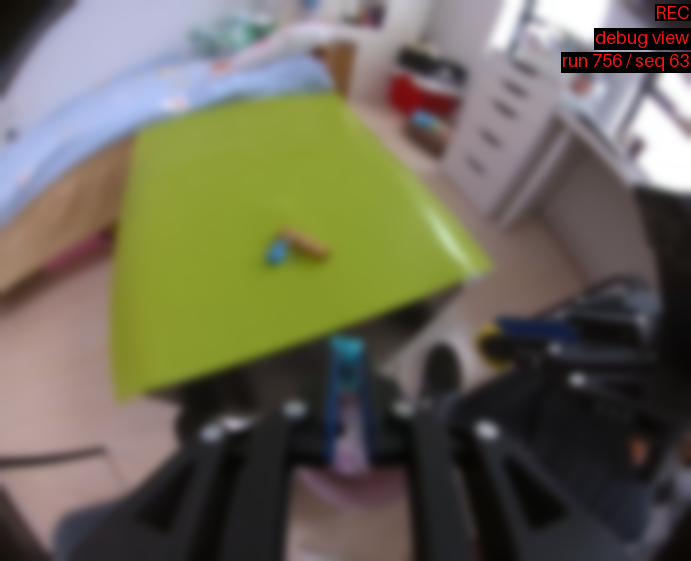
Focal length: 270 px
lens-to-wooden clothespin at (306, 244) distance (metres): 0.266
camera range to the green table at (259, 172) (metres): 0.334
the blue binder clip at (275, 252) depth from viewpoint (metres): 0.259
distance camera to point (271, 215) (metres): 0.295
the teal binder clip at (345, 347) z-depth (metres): 0.122
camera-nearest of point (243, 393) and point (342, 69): point (243, 393)
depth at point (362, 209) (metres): 0.326
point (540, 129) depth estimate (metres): 0.598
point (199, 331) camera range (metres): 0.213
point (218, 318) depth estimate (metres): 0.222
